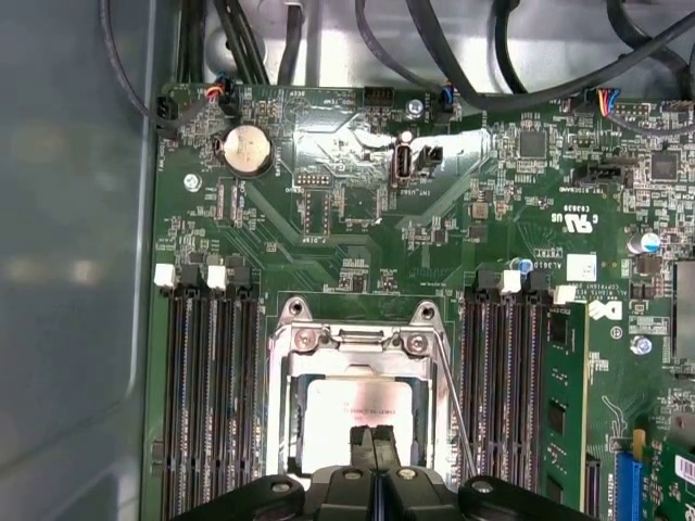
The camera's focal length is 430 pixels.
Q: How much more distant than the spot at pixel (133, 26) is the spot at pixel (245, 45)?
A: 0.032 m
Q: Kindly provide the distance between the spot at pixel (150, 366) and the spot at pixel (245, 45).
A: 0.150 m
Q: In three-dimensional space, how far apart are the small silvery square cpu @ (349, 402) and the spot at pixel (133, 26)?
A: 0.172 m
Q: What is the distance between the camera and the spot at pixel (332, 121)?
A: 0.187 m
